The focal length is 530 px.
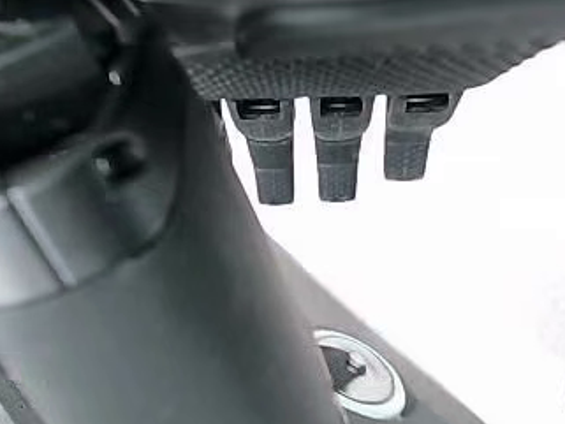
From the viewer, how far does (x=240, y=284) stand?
63 mm

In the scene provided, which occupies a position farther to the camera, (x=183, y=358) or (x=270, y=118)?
(x=270, y=118)

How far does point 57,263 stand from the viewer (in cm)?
5.2

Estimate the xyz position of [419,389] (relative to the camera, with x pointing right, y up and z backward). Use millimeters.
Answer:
(160, -208, -610)

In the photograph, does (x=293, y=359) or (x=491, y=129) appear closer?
(x=293, y=359)

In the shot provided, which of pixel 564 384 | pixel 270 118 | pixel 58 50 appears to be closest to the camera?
pixel 58 50

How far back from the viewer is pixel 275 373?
0.222ft

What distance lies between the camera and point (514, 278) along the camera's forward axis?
55.6cm

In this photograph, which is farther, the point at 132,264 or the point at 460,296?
the point at 460,296

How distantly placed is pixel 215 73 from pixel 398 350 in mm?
596

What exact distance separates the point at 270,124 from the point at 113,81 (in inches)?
3.33

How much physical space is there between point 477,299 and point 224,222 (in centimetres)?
56.6

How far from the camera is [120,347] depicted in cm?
5.7

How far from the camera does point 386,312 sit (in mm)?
631

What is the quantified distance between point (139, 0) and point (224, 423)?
48mm

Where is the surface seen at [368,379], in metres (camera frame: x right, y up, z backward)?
(0.099, -0.192, -0.600)

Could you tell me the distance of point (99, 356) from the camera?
0.057m

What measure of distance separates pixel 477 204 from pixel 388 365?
216mm

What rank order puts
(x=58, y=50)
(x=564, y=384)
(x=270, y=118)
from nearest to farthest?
1. (x=58, y=50)
2. (x=270, y=118)
3. (x=564, y=384)

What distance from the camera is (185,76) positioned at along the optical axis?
0.061 metres

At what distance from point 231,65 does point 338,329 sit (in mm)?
621

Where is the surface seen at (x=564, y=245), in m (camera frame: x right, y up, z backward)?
(0.278, -0.033, -0.531)

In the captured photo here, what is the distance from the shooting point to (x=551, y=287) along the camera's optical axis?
53.9 cm
